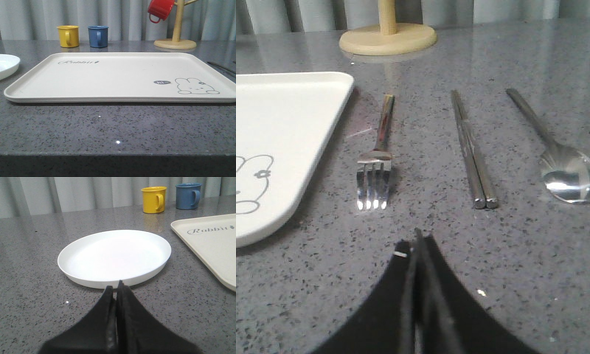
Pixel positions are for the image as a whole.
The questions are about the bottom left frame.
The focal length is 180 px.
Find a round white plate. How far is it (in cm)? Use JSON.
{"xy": [114, 256], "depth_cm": 32.2}
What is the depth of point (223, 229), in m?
0.375
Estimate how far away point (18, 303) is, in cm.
23.4
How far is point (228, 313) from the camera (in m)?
0.185
